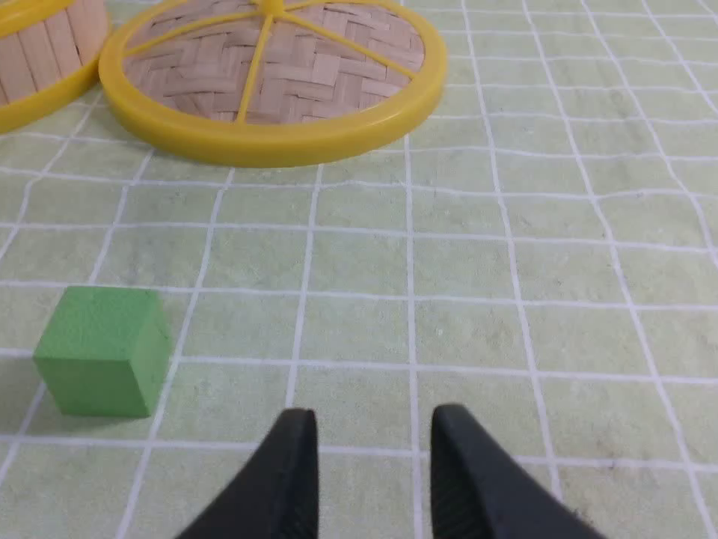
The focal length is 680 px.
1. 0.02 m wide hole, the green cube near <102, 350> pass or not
No
